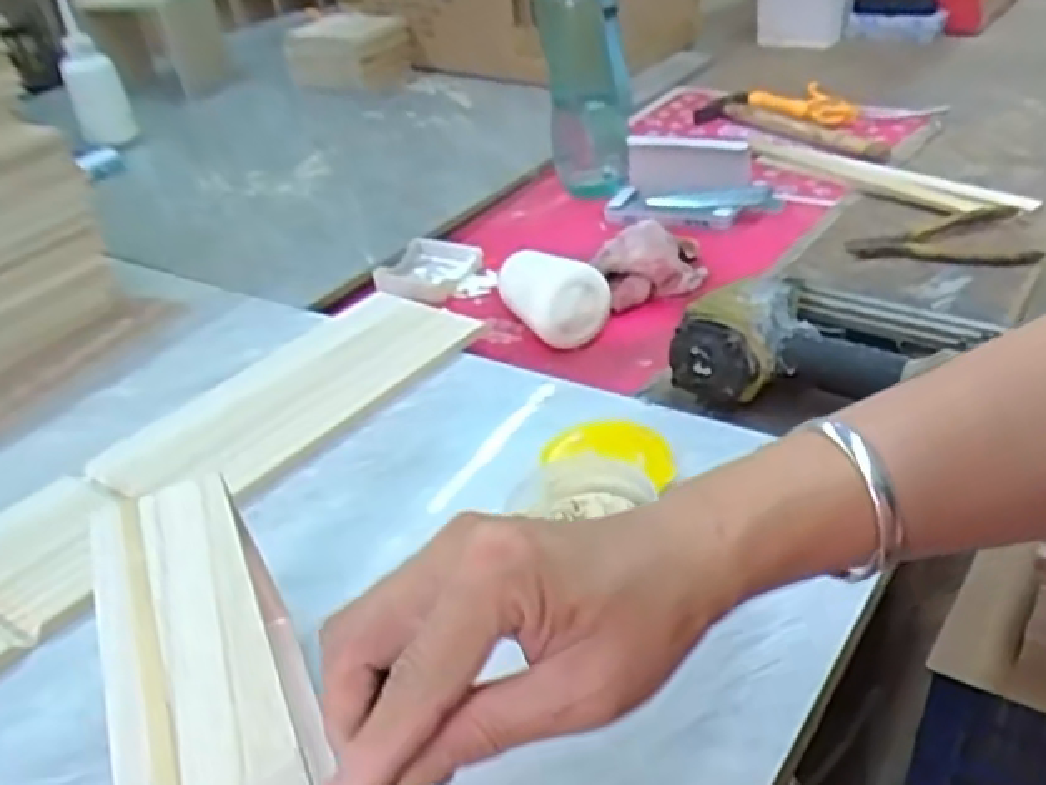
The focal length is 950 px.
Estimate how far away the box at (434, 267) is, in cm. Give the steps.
Edges: (374, 287), (483, 254)
Real size ≈ 10.2 cm
Size in the image = √((483 − 374)² + (287 − 254)²) = 114 px
Distance from the camera = focal length × real size / size in the image = 950 × 10.2 / 114 = 85.0 cm
